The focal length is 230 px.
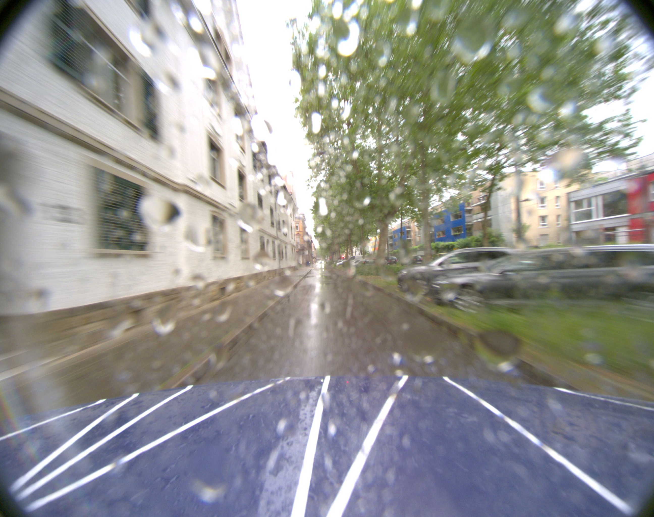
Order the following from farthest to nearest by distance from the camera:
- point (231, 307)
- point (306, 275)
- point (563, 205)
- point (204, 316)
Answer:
point (563, 205) → point (306, 275) → point (231, 307) → point (204, 316)

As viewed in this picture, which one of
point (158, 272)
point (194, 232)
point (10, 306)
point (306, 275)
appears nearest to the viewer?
point (10, 306)

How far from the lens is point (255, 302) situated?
9.06 meters

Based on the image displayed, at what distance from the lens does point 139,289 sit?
17.3 ft

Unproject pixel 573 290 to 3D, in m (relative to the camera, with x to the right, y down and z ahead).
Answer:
(4.81, 0.57, 4.51)

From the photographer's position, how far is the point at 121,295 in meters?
4.80

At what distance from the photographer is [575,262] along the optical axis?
460cm

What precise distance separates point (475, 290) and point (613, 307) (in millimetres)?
2084

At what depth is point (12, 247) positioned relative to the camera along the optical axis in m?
3.32

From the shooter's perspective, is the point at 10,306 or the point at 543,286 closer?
the point at 10,306

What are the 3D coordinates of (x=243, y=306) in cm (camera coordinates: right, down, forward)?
(-303, 162, 826)

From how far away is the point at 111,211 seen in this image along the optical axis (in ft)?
15.3

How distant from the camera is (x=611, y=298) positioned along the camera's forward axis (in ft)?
13.9

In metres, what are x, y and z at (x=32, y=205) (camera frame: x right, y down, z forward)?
(-4.37, -0.82, 3.40)

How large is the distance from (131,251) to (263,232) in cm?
1174

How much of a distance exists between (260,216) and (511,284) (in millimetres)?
14563

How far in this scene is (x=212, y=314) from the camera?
23.3 ft

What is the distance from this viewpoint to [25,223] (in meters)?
3.35

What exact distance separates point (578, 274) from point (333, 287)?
989cm

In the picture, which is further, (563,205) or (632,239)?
(563,205)

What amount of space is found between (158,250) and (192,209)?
6.65 feet

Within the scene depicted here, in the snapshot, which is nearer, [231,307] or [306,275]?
[231,307]

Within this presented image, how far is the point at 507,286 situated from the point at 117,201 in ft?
27.8
